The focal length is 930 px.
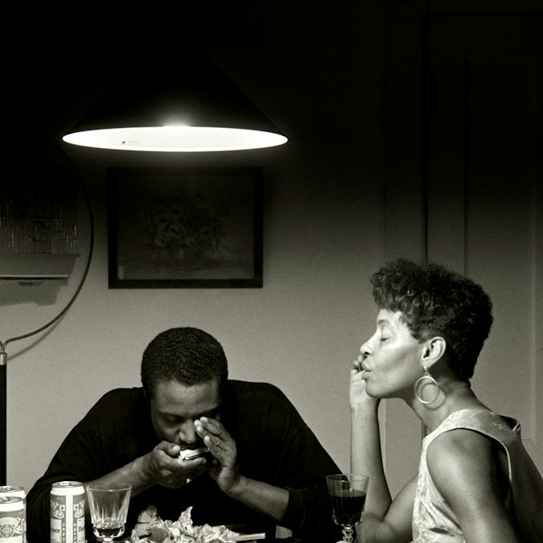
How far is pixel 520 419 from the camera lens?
9.46 feet

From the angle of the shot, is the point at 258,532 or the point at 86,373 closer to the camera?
the point at 258,532

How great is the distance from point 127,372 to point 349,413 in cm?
70

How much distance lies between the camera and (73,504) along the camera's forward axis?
1.65m

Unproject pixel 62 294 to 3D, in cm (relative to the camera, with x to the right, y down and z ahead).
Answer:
(-64, 7, 285)

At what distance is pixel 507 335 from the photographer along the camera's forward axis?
290cm

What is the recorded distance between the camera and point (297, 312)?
2.87 m

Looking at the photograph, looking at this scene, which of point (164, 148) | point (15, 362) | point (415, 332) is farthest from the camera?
point (15, 362)

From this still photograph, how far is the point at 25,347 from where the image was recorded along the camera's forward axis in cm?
286

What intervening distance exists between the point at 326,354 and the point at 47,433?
90 cm

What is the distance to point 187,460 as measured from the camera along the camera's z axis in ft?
6.17

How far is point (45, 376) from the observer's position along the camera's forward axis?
286cm

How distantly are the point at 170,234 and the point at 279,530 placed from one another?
3.21 ft

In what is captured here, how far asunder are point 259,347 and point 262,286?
189 mm

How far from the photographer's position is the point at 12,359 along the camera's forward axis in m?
2.86

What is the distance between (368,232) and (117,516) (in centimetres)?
152

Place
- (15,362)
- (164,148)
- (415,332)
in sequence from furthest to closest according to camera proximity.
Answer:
1. (15,362)
2. (164,148)
3. (415,332)

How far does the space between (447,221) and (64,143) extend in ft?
3.93

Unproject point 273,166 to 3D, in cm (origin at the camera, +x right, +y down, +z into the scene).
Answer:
(0, -32, 288)

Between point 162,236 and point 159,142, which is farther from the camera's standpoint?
point 162,236

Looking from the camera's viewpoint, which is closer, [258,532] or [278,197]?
[258,532]

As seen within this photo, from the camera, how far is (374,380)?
5.73 feet

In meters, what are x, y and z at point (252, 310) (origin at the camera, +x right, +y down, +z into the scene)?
(-0.06, 0.12, 2.87)
